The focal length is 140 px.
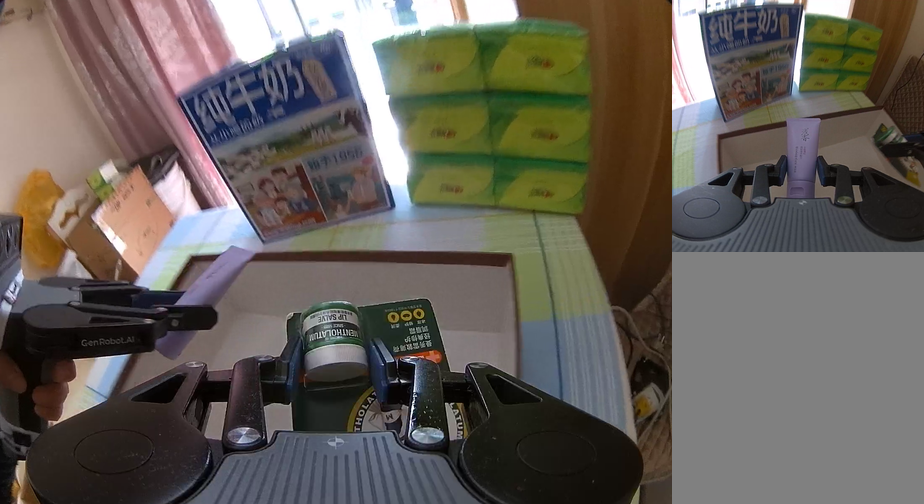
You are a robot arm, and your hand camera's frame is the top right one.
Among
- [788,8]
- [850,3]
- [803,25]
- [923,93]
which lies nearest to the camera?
[788,8]

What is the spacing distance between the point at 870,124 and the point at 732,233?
1.174 ft

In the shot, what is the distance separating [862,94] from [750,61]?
411mm

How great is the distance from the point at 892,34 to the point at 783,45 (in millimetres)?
617

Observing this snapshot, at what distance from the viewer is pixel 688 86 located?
0.989m

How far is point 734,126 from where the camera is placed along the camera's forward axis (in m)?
0.350

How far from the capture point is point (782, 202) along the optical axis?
5.9 centimetres

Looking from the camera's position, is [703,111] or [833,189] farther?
[703,111]

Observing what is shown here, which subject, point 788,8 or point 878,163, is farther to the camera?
point 878,163

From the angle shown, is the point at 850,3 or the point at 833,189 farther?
the point at 850,3

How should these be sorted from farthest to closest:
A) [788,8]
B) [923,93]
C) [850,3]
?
[923,93] > [850,3] > [788,8]

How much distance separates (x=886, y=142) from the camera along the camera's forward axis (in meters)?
0.164

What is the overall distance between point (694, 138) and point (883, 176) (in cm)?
40.2

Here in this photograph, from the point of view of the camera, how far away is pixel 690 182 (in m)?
0.237

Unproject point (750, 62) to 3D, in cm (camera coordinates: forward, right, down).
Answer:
(28.5, -10.6, -13.9)

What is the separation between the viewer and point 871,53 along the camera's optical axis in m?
0.388

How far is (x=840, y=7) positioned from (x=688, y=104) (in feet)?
2.140

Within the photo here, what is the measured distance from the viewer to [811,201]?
6.0 centimetres

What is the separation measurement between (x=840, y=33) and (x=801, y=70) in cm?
16.1

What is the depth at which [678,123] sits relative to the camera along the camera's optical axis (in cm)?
32.9

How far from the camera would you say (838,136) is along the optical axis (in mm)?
319

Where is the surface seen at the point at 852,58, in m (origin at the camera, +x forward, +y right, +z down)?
(0.397, 0.170, -0.214)

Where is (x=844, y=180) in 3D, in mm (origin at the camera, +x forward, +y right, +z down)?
(79, 28, 33)
